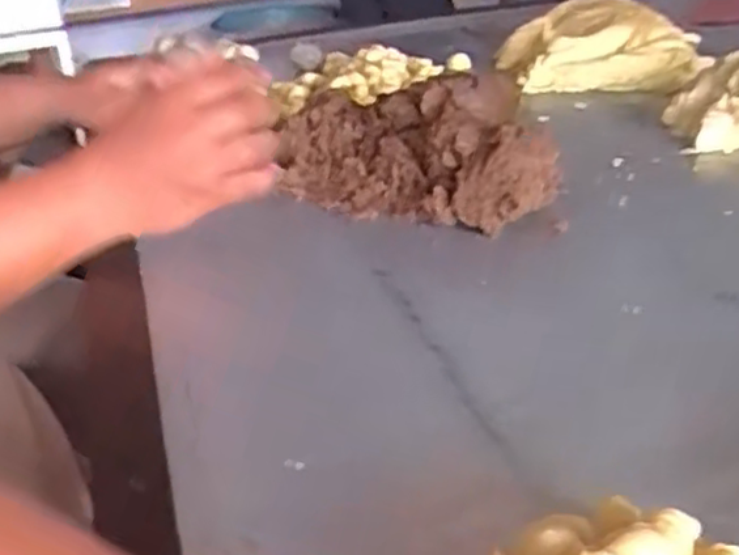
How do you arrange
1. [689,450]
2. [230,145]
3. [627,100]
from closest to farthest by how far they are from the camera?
[689,450] < [230,145] < [627,100]

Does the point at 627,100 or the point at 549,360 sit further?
the point at 627,100

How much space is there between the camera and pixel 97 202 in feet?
1.844

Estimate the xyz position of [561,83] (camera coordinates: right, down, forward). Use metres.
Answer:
(0.200, -0.202, 0.940)

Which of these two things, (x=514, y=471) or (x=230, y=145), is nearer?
(x=514, y=471)

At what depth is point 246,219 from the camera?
72.5 centimetres

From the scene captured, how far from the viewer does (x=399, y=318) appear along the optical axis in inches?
21.29

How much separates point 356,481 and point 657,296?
23.1cm

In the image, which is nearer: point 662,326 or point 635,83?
point 662,326

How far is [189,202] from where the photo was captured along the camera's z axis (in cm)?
58.5

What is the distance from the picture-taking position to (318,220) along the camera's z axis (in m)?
0.704

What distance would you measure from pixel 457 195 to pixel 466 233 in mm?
30

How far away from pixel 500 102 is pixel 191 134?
9.56 inches

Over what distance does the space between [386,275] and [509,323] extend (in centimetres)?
11.4

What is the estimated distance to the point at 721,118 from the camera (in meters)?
0.745

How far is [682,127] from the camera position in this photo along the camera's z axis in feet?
2.527

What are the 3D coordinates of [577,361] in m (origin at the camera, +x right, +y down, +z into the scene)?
(0.112, 0.045, 0.488)

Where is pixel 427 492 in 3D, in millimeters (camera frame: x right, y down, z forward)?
(26, 97, 409)

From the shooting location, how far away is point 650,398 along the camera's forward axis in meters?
0.461

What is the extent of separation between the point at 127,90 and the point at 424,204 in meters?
0.349

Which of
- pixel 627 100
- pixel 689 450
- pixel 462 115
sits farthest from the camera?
pixel 627 100

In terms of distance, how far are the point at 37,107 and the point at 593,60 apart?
1.882ft

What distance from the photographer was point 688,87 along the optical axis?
2.683ft
